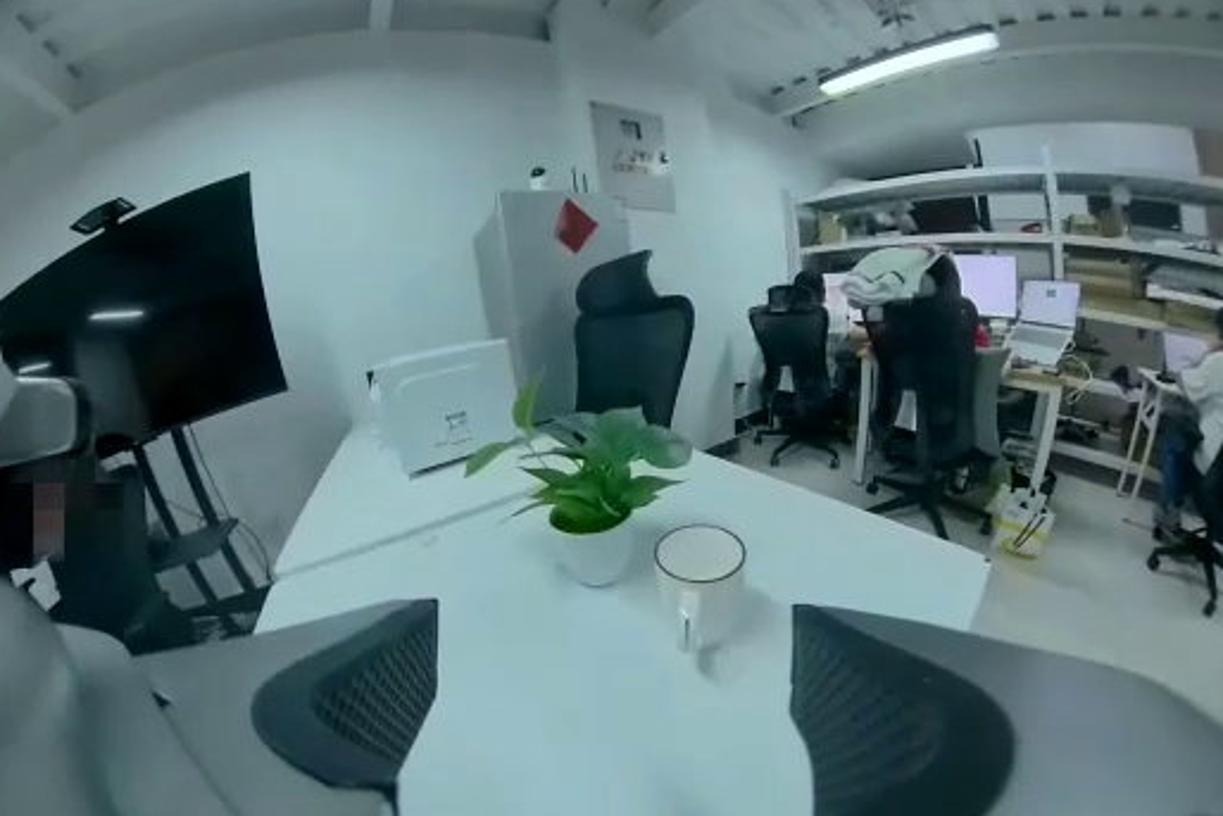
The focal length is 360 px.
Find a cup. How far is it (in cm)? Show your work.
Pixel: (700, 560)
Opposite edges: (700, 526), (700, 648)
Size in the image = 648 - 526 = 122 px
Physical size ~ 10.8 cm
Depth = focal length * physical size / size in the image = 360 * 10.8 / 122 = 31.9 cm
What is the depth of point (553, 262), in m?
1.180
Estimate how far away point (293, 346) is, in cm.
119.7
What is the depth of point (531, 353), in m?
1.220
